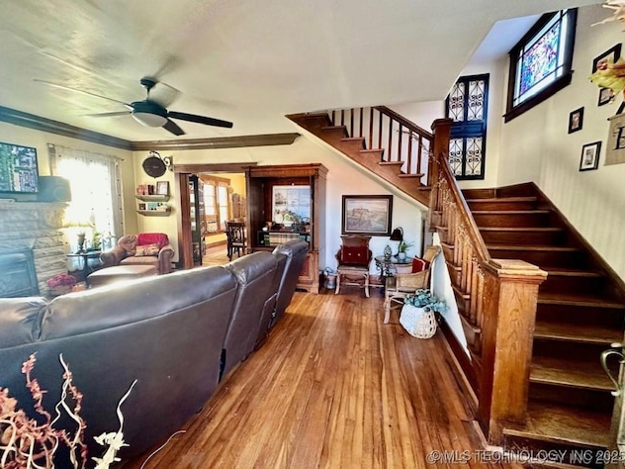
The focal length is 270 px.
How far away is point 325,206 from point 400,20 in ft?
10.5

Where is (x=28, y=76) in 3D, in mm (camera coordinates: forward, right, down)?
(2731, -2896, -1607)

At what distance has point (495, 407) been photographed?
5.18 ft

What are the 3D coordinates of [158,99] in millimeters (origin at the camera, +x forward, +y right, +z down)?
(3217, -1845, -1621)

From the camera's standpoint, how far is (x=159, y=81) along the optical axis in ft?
8.82

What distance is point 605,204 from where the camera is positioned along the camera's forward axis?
2125 mm

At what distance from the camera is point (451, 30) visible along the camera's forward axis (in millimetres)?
1890

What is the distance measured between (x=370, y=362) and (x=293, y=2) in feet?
9.16

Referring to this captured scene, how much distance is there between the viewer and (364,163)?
12.1 ft

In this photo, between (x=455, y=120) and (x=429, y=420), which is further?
(x=455, y=120)

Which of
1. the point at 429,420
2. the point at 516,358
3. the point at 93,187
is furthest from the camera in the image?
the point at 93,187

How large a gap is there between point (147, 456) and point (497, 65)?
19.3ft

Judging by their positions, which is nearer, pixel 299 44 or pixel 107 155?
pixel 299 44

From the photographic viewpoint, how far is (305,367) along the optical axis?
2383mm

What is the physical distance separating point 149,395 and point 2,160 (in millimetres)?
4404

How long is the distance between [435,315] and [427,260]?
0.64 m

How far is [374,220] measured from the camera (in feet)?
15.3

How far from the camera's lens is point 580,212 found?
2.42m

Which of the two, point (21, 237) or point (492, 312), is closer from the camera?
point (492, 312)

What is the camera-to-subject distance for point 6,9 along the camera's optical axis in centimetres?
175

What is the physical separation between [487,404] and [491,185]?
3.63m

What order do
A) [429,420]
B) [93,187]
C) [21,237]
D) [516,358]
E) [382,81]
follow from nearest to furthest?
[516,358], [429,420], [382,81], [21,237], [93,187]

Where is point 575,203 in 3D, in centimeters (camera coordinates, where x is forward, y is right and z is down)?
(249, 244, -29)
